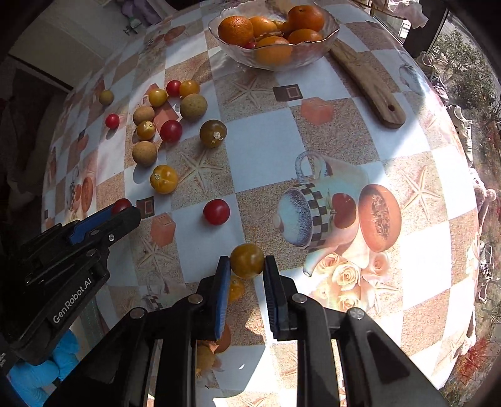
Is the red tomato at (216, 211) more than 5 cm in width?
Answer:
Nope
If the fruit at (164, 178) had to go to where the red tomato at (216, 211) is, what would the move be in the camera's left/right, up/down and forward/back directions?
Answer:
4.5 cm to the right, then 2.7 cm down, then 0.7 cm back
